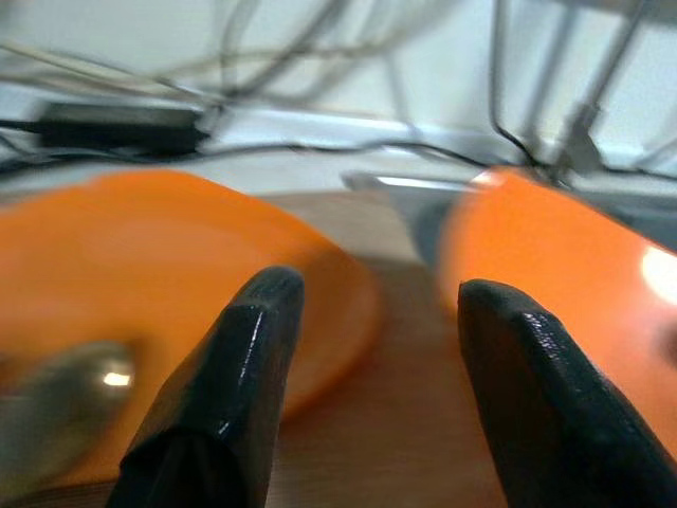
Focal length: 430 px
dist the blurred metal spoon at (65, 396) to the spot at (220, 32) in meters? Answer in JSON.
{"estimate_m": 0.350}

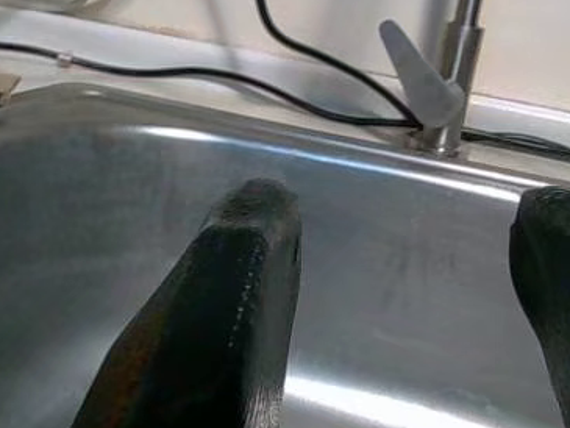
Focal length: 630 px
dist the spot at (361, 317) to the spot at (411, 274) in meters? Answer in JSON.
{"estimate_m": 0.046}

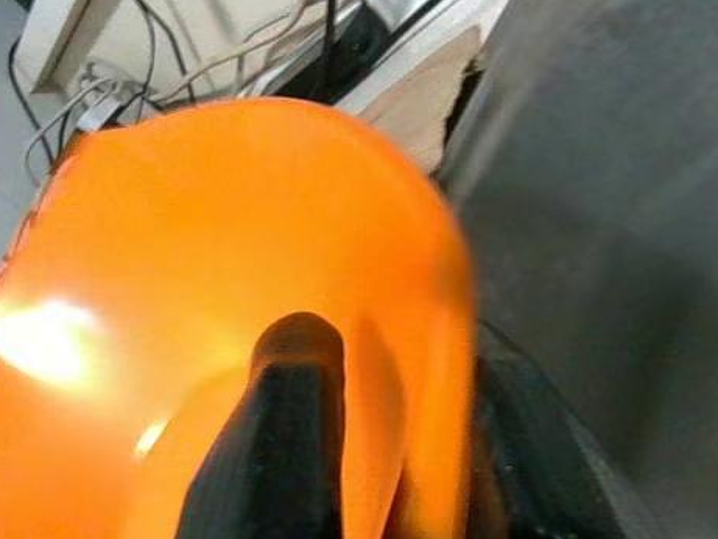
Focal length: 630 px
dist the orange bowl at (140, 433) to the spot at (33, 150) in meters? Answer in JSON.
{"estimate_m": 0.693}

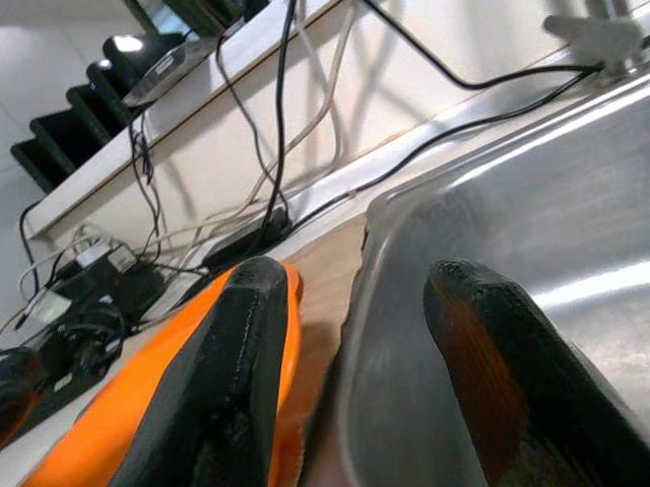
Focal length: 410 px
dist the spot at (338, 265) to the spot at (38, 266) in meters? Answer in JSON.
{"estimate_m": 0.655}

